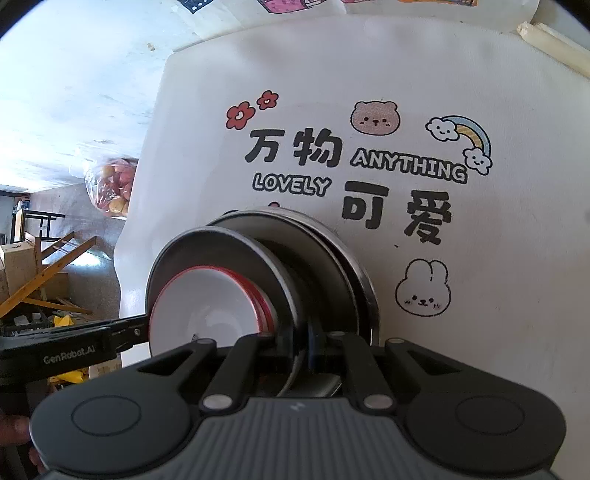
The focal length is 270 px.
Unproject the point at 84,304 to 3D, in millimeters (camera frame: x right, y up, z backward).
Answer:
(-1428, -324, -1392)

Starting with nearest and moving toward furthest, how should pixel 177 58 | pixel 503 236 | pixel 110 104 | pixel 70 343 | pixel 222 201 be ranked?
pixel 70 343, pixel 503 236, pixel 222 201, pixel 177 58, pixel 110 104

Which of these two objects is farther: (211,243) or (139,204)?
(139,204)

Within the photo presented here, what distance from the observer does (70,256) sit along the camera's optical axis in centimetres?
116.6

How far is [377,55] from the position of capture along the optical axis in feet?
0.611

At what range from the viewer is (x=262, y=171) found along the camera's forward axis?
8.78 inches

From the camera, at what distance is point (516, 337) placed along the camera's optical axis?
148mm

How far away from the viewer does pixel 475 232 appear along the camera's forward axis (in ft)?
0.537

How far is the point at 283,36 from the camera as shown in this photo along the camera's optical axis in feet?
0.714

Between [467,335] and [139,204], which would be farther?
[139,204]

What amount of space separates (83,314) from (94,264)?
1.061ft

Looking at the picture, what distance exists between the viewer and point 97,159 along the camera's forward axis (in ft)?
2.537

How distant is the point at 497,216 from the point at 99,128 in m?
0.860

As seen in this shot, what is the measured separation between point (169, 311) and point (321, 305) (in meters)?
0.093

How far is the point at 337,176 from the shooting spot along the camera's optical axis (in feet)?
0.657

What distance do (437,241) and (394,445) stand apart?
16.1 centimetres

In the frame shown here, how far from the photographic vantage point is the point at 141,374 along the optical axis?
0.198 feet

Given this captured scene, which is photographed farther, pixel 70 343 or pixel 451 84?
pixel 451 84

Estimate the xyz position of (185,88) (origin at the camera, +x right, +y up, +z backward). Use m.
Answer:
(-0.136, 0.200, -0.262)

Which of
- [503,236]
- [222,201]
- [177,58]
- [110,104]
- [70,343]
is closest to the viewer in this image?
[70,343]

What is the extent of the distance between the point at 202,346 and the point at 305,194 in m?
0.151

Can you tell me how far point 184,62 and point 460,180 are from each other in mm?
342

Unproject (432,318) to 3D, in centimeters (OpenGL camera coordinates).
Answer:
(9.5, -4.4, -17.4)
